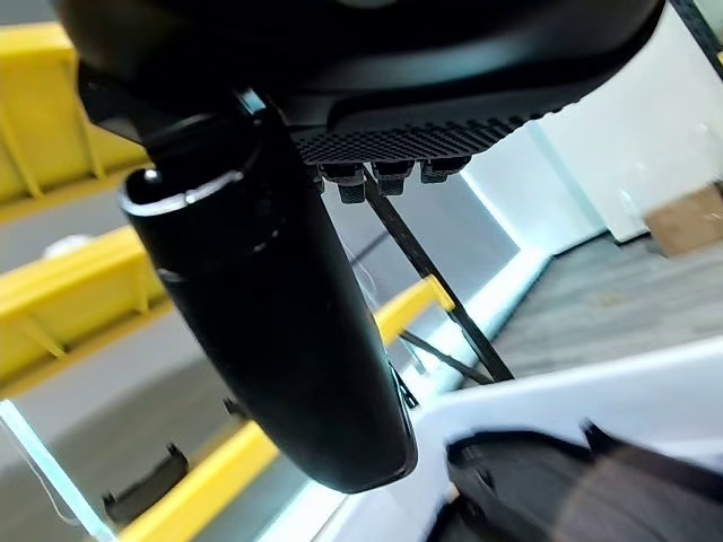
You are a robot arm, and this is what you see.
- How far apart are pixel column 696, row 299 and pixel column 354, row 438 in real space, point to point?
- Around 1434 mm, point to point.
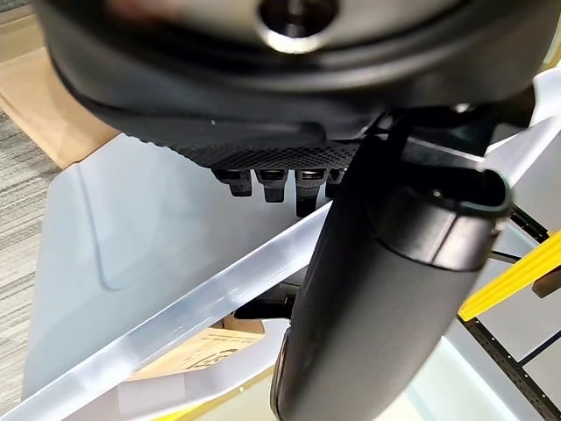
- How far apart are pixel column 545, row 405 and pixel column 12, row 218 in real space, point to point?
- Around 1277 mm, point to point.
